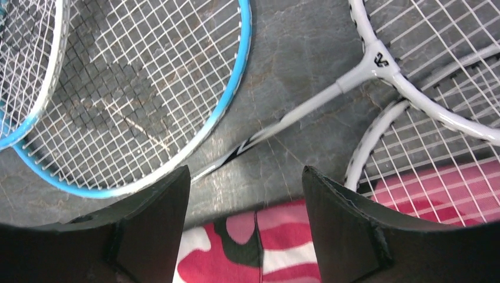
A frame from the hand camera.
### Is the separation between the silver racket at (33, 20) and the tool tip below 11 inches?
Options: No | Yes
Yes

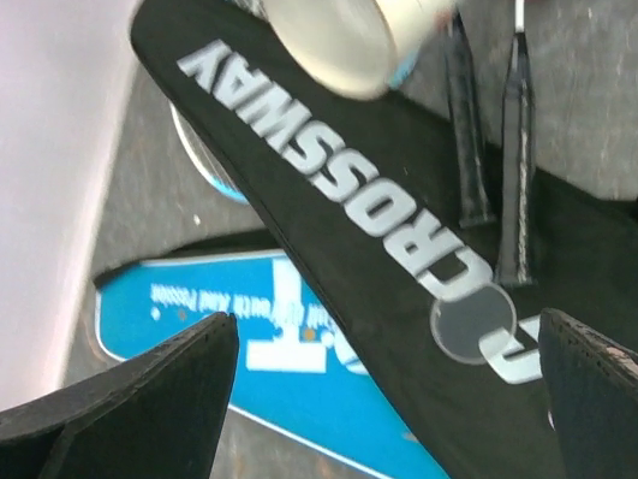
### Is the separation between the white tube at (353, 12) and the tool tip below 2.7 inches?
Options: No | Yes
No

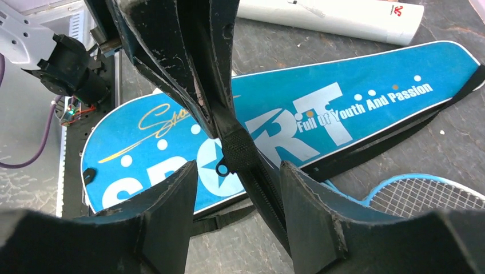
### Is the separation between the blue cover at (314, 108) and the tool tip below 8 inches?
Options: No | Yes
No

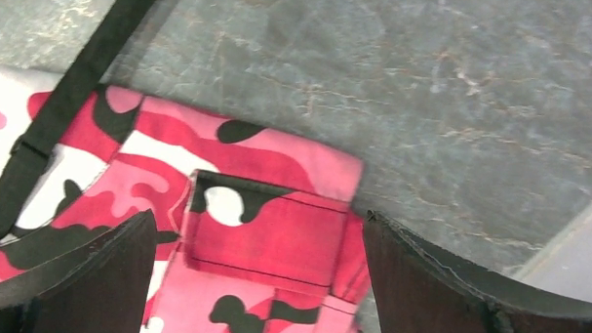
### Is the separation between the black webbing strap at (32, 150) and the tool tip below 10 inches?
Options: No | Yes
Yes

